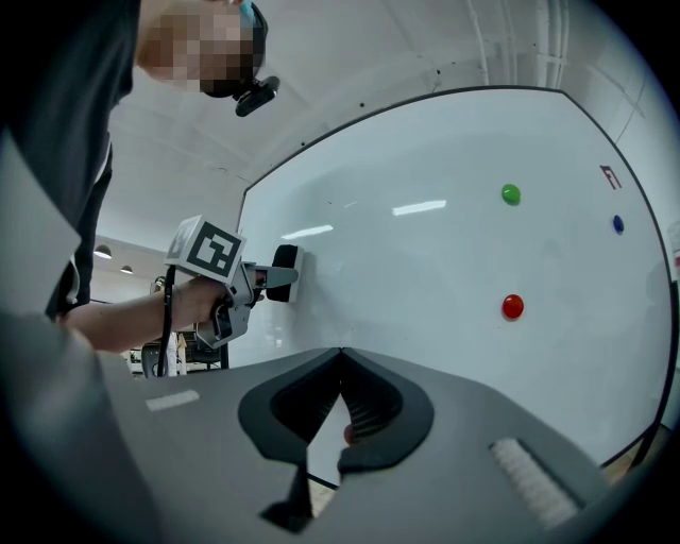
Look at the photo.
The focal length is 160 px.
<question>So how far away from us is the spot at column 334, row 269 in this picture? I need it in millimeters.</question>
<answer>~281 millimeters</answer>
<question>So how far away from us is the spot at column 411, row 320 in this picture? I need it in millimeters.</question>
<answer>~203 millimeters</answer>
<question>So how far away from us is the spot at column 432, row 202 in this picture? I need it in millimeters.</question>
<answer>~220 millimeters</answer>
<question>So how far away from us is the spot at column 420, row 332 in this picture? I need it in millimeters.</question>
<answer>~194 millimeters</answer>
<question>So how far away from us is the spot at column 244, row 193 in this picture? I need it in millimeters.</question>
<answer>~576 millimeters</answer>
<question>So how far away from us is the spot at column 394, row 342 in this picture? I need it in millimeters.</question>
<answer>~207 millimeters</answer>
